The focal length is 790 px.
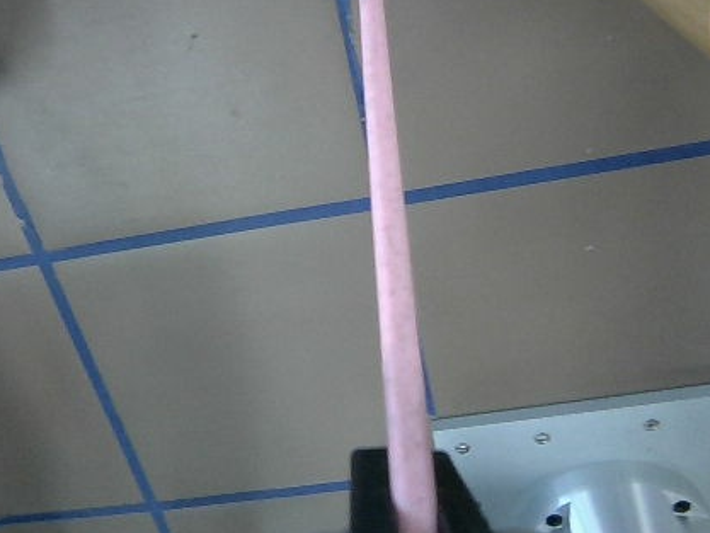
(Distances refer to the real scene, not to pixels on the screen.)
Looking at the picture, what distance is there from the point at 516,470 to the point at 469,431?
54 millimetres

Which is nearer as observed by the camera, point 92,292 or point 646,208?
point 646,208

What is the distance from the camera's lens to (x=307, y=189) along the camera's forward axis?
1.689 ft

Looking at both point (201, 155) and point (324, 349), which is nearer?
point (201, 155)

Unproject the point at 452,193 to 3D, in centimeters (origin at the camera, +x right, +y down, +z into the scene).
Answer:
(6.3, -4.7, 51.1)

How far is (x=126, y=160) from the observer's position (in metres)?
0.510

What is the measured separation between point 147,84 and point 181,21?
4.7 cm

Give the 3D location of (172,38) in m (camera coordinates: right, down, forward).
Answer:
(-0.109, -0.137, 0.466)

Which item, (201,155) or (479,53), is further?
(201,155)

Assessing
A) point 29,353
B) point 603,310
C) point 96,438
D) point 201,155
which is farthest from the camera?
point 96,438

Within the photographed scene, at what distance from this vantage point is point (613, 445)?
23.65 inches

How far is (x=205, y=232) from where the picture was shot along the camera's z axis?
0.535 metres

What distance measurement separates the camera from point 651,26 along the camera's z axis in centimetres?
45.0

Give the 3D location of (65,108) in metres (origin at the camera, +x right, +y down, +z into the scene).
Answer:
(-0.183, -0.100, 0.493)

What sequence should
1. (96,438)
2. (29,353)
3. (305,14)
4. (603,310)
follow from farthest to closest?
(96,438), (29,353), (603,310), (305,14)

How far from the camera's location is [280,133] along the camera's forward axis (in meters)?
0.495

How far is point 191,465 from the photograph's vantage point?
64.7 centimetres

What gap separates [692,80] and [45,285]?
0.449 m

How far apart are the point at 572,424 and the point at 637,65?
0.879ft

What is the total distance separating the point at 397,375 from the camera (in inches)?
6.12

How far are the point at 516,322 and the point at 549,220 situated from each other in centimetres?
8.2

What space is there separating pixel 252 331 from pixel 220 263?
0.197 feet

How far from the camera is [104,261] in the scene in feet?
1.807
